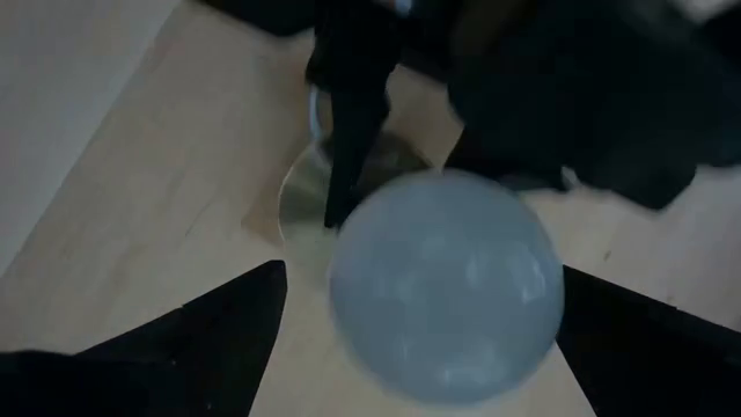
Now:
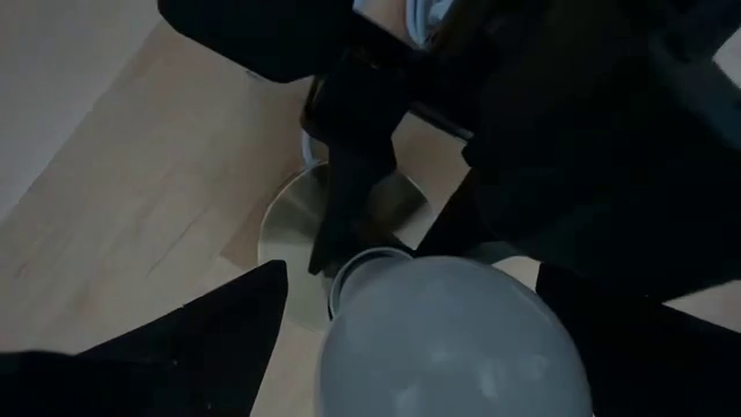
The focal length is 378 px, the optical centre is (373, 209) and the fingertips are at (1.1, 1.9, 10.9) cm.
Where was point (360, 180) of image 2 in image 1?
[362, 126]
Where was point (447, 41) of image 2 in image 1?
out of view
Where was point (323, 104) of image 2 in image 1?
[326, 56]
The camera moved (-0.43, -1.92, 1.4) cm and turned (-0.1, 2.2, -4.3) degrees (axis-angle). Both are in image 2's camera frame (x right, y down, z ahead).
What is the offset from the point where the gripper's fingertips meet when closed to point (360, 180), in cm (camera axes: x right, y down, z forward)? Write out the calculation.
Same point in image 1: (362, 126)
Lens distortion: small
With the camera's turn undone = (362, 126) rotated by (0.1, -2.2, 4.3) degrees = (354, 124)
Shift in y = 124 - 180 = -56 px
Pixels from centre = 124 - 209 = -85 px
Depth = (focal length · move down - pixels from centre · move ahead) / shift = (378 · (-1.92) - (-85) · 1.4) / (-56) = (-725.76 - (-119)) / (-56) = -606.76 / (-56) = 10.8 cm
Right of the camera = (x - centre x) · depth / focal length = (360 - 373) · 10.8 / 378 = -0.4 cm
Down from the camera = (y - centre y) · depth / focal length = (180 - 209) · 10.8 / 378 = -0.8 cm
From the fingertips = (right, down, depth) - fingertips = (-0.4, -0.8, 10.8) - (1.1, 1.9, 10.9) = (-1.5, -2.7, -0.1) cm
Is that point where the fingertips would close? no
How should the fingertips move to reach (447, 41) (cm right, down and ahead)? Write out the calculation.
Same point in image 1: out of view, so can't triangulate
Depth ≈ 10.4 cm
Right of the camera = (x - centre x) · depth / focal length = (447 - 373) · 10.4 / 378 = 2.0 cm
Down from the camera = (y - centre y) · depth / focal length = (41 - 209) · 10.4 / 378 = -4.6 cm
From the fingertips = (right, down, depth) - fingertips = (2.0, -4.6, 10.4) - (1.1, 1.9, 10.9) = (0.9, -6.5, -0.5) cm
Is that point where the fingertips would close? no
